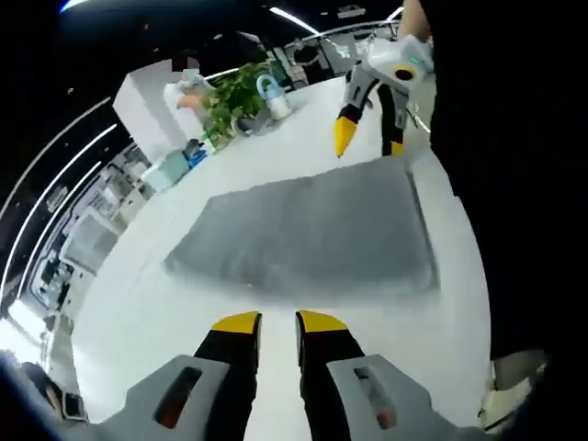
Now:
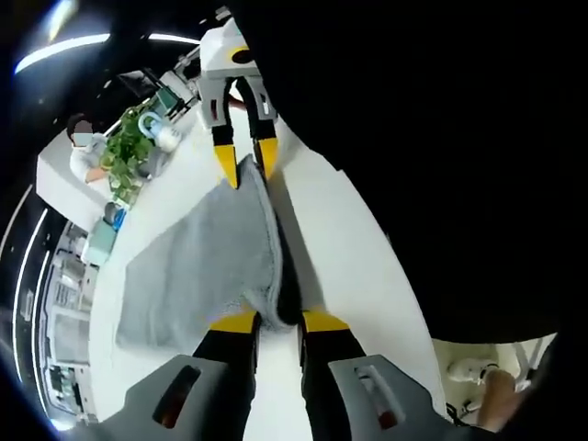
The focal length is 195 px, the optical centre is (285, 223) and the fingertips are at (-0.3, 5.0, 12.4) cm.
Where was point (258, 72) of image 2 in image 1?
[406, 91]
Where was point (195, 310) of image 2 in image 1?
[298, 262]
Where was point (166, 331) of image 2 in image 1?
[258, 269]
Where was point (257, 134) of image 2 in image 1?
[390, 136]
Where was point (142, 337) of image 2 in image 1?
[214, 268]
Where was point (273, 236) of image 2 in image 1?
[412, 229]
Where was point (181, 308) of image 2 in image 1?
[281, 255]
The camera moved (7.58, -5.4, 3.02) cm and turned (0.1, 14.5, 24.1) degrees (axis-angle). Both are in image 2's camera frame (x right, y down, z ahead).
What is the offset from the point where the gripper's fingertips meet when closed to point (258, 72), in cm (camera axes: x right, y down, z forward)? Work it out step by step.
Match in image 1: (406, 91)
Lens distortion: too large to triangulate
Depth ≈ 17.9 cm
Right of the camera ≈ -3.2 cm
Down from the camera ≈ -18.0 cm
Offset = (right, down, depth) - fingertips = (-3.2, -18.0, 17.9) - (-0.3, 5.0, 12.4) = (-2.9, -23.0, 5.5) cm
Between the fingers? no
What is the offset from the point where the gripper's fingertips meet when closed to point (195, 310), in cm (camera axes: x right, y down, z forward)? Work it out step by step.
Match in image 1: (298, 262)
Lens distortion: too large to triangulate
Depth ≈ 16.3 cm
Right of the camera ≈ -8.9 cm
Down from the camera ≈ 8.6 cm
Offset = (right, down, depth) - fingertips = (-8.9, 8.6, 16.3) - (-0.3, 5.0, 12.4) = (-8.6, 3.6, 3.9) cm
Between the fingers? no
